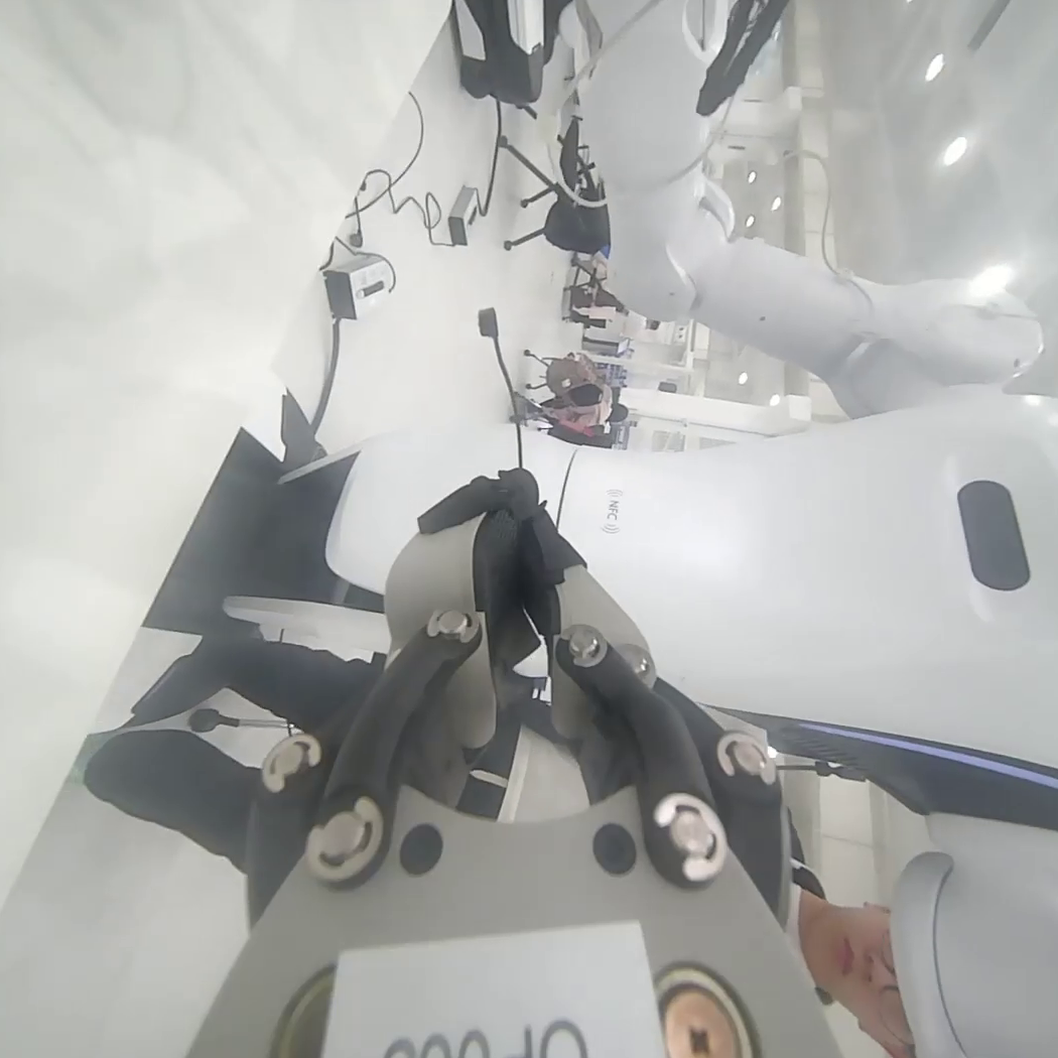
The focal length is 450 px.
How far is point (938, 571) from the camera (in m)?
0.27
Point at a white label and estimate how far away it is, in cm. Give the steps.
Position in the image: (569, 996)
Opposite edges: (334, 993), (654, 993)
Apparent span = 654 - 334 = 320 px
Physical span ≈ 3.3 cm
Distance = focal length · physical span / apparent span = 450 · 3.3 / 320 = 4.6 cm
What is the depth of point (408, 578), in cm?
11.5
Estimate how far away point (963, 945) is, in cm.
27.9
